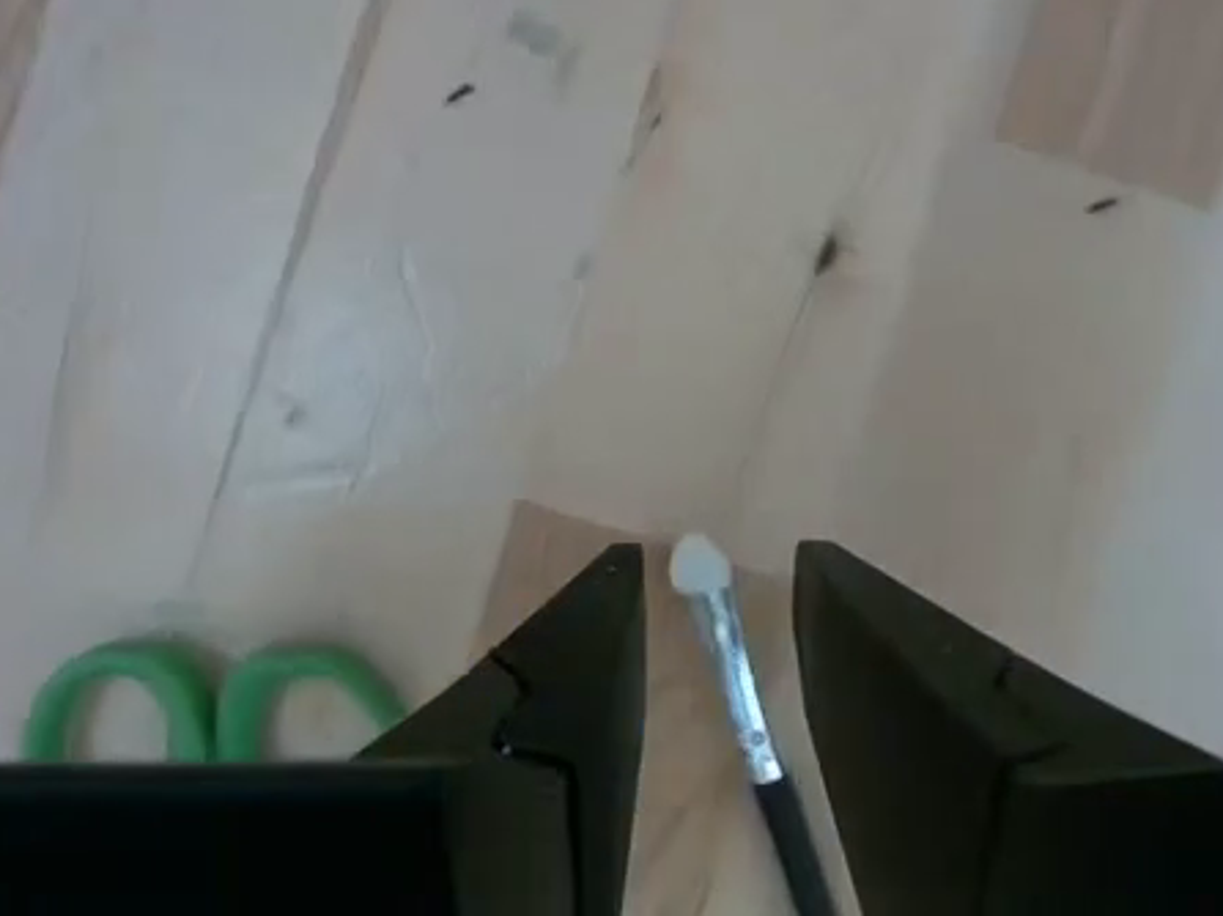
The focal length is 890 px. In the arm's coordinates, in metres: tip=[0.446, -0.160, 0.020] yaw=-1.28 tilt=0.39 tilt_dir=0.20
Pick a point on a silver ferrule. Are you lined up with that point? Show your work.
Silver ferrule: pixel (714, 604)
Spot straight below the gripper: (710, 563)
Gap right in the picture ≈ 0.001 m
Gap up in the picture ≈ -0.007 m
Picture right, in the arm's axes = (cos(yaw), sin(yaw)) = (cos(-1.28), sin(-1.28)) = (0.287, -0.958)
Picture up, in the arm's axes = (-sin(yaw), cos(yaw)) = (0.958, 0.287)
Move = gap right · picture right + gap up · picture up = 0.001 · (0.287, -0.958) + (-0.007) · (0.958, 0.287) = (-0.006, -0.003) m
Goal = tip + move = (0.446, -0.160) + (-0.006, -0.003) = (0.440, -0.163) m
Length of the move = √((-0.006)² + (-0.003)²) = 0.007 m
Lined up (within 0.02 m)? 0.007 < 0.02, so yes
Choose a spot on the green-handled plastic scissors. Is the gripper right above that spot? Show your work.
Green-handled plastic scissors: pixel (215, 725)
Spot straight below the gripper: (710, 563)
Gap right in the picture ≈ -0.075 m
Gap up in the picture ≈ -0.024 m
Picture right, in the arm's axes = (cos(yaw), sin(yaw)) = (cos(-1.28), sin(-1.28)) = (0.287, -0.958)
Picture up, in the arm's axes = (-sin(yaw), cos(yaw)) = (0.958, 0.287)
Move = gap right · picture right + gap up · picture up = -0.075 · (0.287, -0.958) + (-0.024) · (0.958, 0.287) = (-0.045, 0.065) m
Goal = tip + move = (0.446, -0.160) + (-0.045, 0.065) = (0.401, -0.095) m
Length of the move = √((-0.045)² + 0.065²) = 0.079 m
Lined up (within 0.02 m)? 0.079 ≥ 0.02, so no
